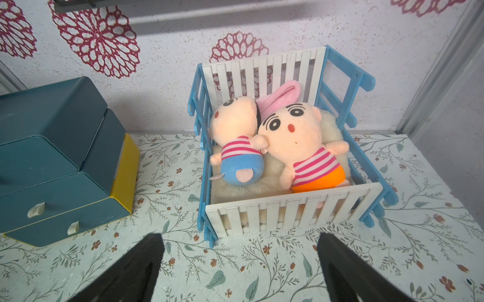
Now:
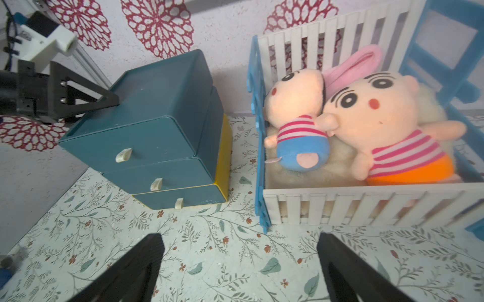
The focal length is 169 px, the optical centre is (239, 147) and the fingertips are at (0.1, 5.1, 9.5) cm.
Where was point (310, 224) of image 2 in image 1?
[252, 232]
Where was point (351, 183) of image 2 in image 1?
[280, 192]
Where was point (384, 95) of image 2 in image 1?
[297, 121]
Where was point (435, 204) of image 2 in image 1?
[335, 203]
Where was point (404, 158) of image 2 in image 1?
[314, 169]
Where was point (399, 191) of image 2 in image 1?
[310, 196]
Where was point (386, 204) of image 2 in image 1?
[304, 208]
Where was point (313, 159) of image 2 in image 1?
[249, 174]
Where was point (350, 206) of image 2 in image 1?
[278, 212]
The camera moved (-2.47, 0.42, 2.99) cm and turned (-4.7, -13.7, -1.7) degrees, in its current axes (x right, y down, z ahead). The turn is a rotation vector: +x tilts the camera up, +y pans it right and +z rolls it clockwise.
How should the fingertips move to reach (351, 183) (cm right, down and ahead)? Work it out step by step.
Match in image 1: (280, 192)
Lens distortion: small
Without the rotation = (280, 192) rotated by (4.7, 13.7, 1.7) degrees = (324, 183)
Parallax in x = 324 - 351 = -27 px
Pixels from centre = 324 - 239 = 85 px
Depth = (focal length · move right - pixels from centre · move ahead) / parallax = (169 · (-2.47) - 85 · 2.99) / (-27) = (-417.43 - 254.15) / (-27) = -671.58 / (-27) = 24.9 cm
Right of the camera ≈ 16.5 cm
Down from the camera ≈ 4.9 cm
From the fingertips = (right, down, depth) - fingertips = (16.5, 4.9, 24.9) - (0.1, 5.1, 9.5) = (16.4, -0.2, 15.4) cm
Between the fingers? no
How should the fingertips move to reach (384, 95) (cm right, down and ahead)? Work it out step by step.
Match in image 1: (297, 121)
Lens distortion: small
Without the rotation = (297, 121) rotated by (4.7, 13.7, 1.7) degrees = (350, 105)
Parallax in x = 350 - 384 = -34 px
Pixels from centre = 350 - 239 = 111 px
Depth = (focal length · move right - pixels from centre · move ahead) / parallax = (169 · (-2.47) - 111 · 2.99) / (-34) = (-417.43 - 331.89) / (-34) = -749.32 / (-34) = 22.0 cm
Right of the camera ≈ 18.8 cm
Down from the camera ≈ -6.3 cm
From the fingertips = (right, down, depth) - fingertips = (18.8, -6.3, 22.0) - (0.1, 5.1, 9.5) = (18.7, -11.4, 12.5) cm
Between the fingers? no
